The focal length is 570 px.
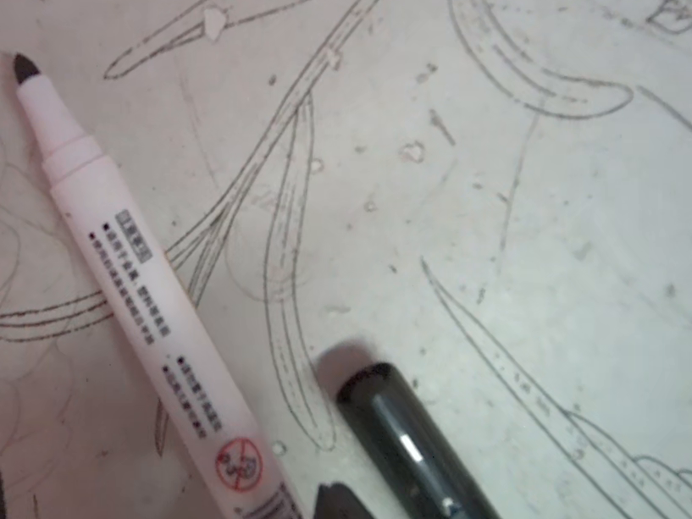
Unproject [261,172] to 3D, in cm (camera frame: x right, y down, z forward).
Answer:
(-1.7, -1.6, 11.5)

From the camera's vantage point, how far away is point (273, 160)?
0.116 m

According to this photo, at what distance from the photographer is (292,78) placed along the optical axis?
115mm

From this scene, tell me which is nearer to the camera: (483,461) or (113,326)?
(113,326)

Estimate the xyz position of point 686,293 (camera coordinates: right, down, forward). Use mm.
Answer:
(62, 5, 140)

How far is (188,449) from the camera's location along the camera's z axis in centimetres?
11.2

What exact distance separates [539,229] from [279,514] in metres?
0.073

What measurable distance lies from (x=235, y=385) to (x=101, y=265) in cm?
3.4

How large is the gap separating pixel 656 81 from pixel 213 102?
0.286 ft

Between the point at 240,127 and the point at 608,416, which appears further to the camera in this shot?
the point at 608,416

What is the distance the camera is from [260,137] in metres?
0.114

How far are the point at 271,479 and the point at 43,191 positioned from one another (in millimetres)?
69

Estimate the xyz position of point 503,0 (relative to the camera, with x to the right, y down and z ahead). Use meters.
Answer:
(0.030, -0.049, 0.125)

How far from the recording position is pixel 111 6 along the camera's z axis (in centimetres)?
10.4

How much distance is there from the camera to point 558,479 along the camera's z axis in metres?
0.137

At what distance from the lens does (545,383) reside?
13.4 cm

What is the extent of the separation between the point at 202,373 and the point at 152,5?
70 millimetres

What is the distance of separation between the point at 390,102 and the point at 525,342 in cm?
5.2

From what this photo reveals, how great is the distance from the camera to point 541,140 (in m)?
0.130

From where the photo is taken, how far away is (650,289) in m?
0.138
